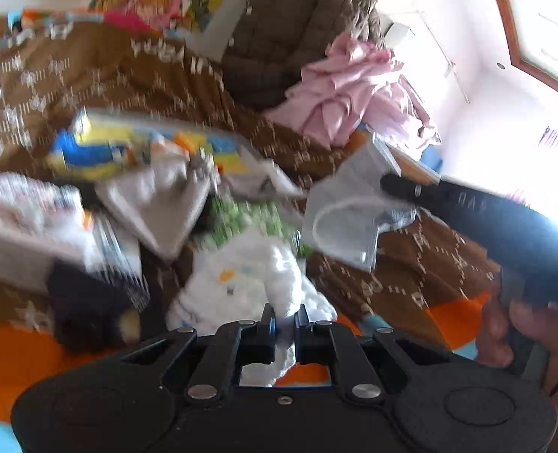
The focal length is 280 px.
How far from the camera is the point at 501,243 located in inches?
4.78

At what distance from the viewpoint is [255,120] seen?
65.0 cm

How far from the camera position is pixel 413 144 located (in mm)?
715

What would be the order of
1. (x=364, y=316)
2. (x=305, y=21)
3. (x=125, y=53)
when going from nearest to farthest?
(x=364, y=316) < (x=125, y=53) < (x=305, y=21)

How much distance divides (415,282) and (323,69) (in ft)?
1.990

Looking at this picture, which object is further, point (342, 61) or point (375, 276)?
point (342, 61)

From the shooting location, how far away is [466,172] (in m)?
2.377

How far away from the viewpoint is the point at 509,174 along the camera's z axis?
6.506 ft

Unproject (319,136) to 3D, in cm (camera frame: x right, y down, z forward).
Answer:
(9.0, -20.6, 60.7)

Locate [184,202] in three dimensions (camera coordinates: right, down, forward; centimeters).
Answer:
(-9.8, -2.5, 27.7)

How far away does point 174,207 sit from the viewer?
0.891 feet

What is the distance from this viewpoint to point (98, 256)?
0.201m

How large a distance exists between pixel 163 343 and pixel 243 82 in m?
0.891

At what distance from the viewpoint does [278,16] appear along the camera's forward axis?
0.739 metres

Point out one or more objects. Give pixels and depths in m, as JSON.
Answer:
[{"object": "pink bedding", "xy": [357, 95], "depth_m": 0.616}]

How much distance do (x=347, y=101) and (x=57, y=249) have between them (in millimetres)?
636

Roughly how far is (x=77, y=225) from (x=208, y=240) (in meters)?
0.131

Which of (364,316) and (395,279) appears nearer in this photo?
(364,316)
